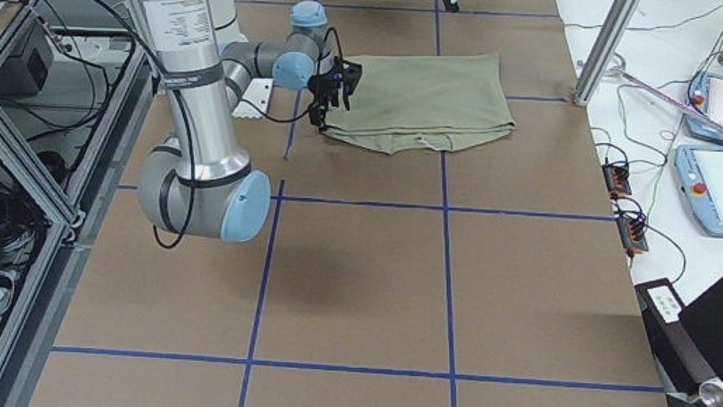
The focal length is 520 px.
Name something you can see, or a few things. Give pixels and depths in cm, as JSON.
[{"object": "white reacher grabber stick", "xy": [674, 101], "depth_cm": 158.4}]
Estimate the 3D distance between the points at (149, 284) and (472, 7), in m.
1.323
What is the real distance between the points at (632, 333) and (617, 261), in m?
0.169
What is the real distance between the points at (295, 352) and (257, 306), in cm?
13.2
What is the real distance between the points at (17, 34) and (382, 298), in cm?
152.8
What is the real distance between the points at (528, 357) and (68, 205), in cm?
187.3
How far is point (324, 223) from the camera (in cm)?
120.9
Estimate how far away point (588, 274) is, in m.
1.137
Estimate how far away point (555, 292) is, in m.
1.110
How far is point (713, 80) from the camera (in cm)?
163.5
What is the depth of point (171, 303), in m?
1.091
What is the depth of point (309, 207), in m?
1.236
